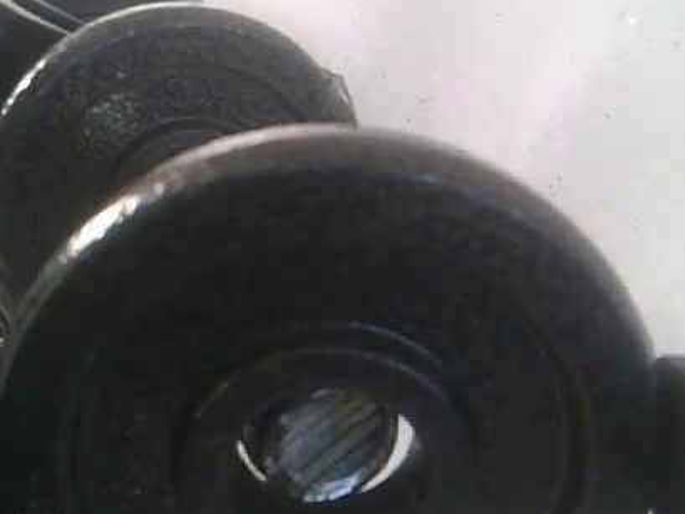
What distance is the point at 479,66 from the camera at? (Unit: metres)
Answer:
0.26 m
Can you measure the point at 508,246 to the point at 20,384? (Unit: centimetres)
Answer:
5 cm
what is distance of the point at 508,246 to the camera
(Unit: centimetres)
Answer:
9 cm
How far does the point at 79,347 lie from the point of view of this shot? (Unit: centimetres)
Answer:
9 cm
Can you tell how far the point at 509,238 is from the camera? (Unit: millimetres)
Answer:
89 mm
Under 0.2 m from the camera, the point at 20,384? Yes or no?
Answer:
yes
